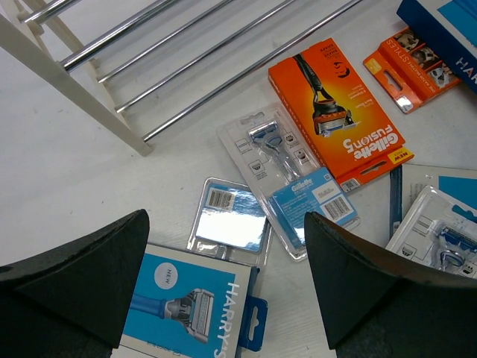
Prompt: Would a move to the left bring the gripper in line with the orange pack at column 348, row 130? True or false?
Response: False.

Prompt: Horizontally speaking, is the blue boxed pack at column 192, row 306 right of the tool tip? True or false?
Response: False.

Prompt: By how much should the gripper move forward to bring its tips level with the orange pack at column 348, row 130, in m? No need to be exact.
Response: 0.20 meters.

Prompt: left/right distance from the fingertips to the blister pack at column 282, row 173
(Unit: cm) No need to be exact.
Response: Right by 6 centimeters.

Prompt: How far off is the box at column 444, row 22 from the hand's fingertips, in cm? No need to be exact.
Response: 39 centimeters.

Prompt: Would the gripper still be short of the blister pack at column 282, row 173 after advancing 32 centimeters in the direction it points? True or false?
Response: False.

